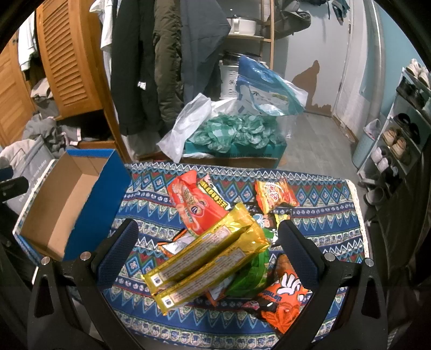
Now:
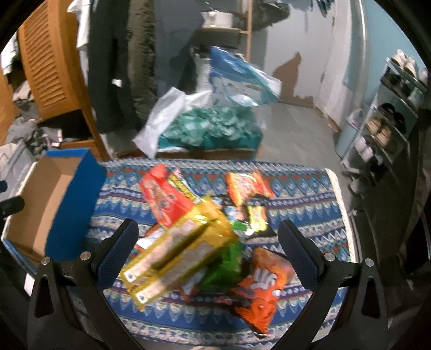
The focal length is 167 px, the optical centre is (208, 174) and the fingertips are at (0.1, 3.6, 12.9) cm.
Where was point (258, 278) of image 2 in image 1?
[285, 283]
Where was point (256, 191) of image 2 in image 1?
[282, 200]
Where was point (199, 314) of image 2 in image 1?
[223, 319]
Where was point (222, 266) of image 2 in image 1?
[250, 271]
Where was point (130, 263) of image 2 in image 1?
[159, 267]
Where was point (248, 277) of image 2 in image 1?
[275, 283]
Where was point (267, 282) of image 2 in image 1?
[293, 287]
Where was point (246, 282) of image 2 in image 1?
[274, 287]
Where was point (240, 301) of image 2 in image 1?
[267, 306]
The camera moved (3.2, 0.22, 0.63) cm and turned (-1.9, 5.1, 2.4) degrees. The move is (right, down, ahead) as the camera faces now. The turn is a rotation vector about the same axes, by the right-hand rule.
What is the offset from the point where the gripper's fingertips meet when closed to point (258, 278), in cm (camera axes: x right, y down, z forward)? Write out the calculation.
Match in image 1: (285, 283)
Lens distortion: too large to triangulate
Depth ~ 19.9 cm
Right of the camera ~ 7.3 cm
Down from the camera ~ 15.1 cm
From the fingertips = (right, down, depth) - fingertips = (7.3, 15.1, 19.9) - (0.1, 3.6, 12.9) = (7.2, 11.5, 7.0) cm
Would the fingertips close on that exact spot? no
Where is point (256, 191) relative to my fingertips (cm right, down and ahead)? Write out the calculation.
Match in image 1: (282, 200)
Lens distortion: small
With the camera's turn undone = (282, 200) rotated by (1.9, -5.1, -2.4) degrees = (265, 191)
Parallax in x = 265 - 256 = 9 px, too small to triangulate
Depth ~ 33.8 cm
Right of the camera ~ 10.0 cm
Down from the camera ~ 3.7 cm
From the fingertips = (right, down, depth) - fingertips = (10.0, 3.7, 33.8) - (0.1, 3.6, 12.9) = (9.9, 0.1, 20.9) cm
Would the fingertips close on that exact spot? no
